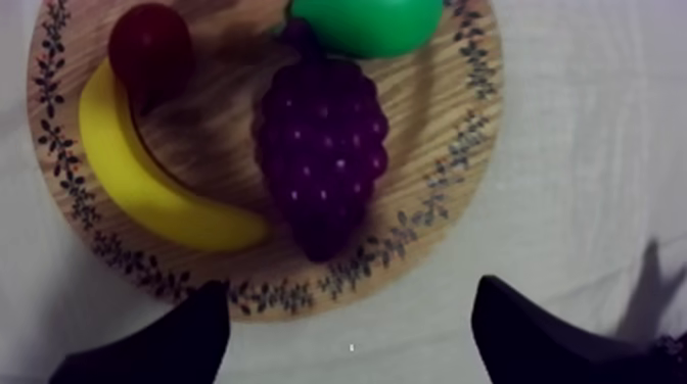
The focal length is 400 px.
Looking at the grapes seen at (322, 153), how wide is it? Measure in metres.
approx. 0.072 metres
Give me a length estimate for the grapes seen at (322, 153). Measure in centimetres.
approx. 10.5 centimetres
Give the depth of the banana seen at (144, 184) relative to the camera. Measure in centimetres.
approx. 21.2 centimetres
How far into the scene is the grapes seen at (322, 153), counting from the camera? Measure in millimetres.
approx. 203 millimetres
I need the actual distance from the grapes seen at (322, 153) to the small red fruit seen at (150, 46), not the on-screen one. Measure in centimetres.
approx. 11.1 centimetres
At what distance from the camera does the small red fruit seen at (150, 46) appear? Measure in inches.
approx. 7.2 inches
